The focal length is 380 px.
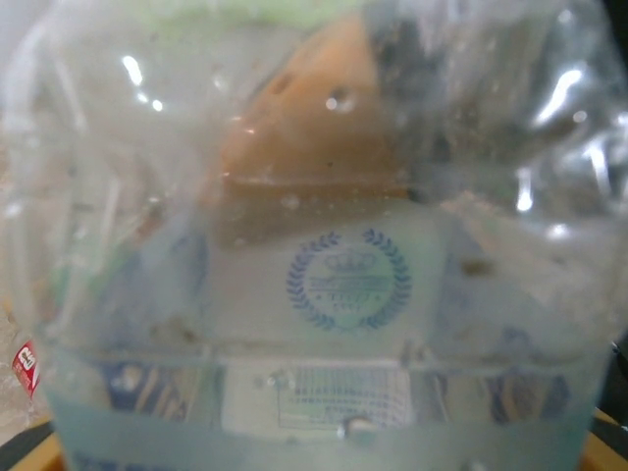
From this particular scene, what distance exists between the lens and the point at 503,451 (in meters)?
0.058

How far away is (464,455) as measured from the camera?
5.5 centimetres

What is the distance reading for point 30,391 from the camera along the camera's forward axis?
29.7 centimetres

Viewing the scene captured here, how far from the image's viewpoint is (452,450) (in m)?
0.054

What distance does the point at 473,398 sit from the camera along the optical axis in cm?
7.0

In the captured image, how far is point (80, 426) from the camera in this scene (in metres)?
0.063

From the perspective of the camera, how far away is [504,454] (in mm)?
58

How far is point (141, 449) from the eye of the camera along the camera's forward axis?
59 mm

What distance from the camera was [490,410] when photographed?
0.070m
